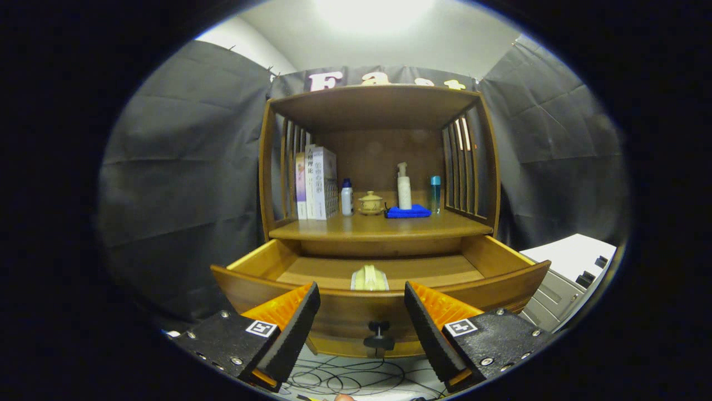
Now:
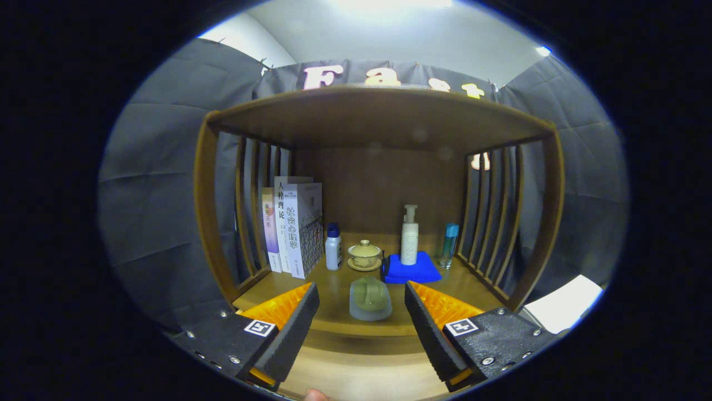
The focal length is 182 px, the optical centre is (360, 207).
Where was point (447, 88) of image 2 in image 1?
[431, 84]
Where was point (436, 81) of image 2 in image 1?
[421, 80]
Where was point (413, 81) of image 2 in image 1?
[401, 80]
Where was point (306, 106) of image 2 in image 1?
[333, 96]
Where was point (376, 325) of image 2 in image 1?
[384, 231]
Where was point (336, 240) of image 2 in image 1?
[349, 190]
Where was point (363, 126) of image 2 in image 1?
[364, 109]
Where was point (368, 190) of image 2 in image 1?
[370, 159]
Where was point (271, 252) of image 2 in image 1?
[300, 201]
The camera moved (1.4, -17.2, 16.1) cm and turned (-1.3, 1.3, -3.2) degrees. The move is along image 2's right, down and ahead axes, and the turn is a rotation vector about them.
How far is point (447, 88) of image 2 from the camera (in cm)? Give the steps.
In image 1: (431, 84)
Lens distortion: too large to triangulate
Depth by eye ~ 87.1 cm
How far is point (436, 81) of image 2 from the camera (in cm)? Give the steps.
In image 1: (421, 80)
Lens distortion: too large to triangulate
Depth by eye ~ 86.9 cm
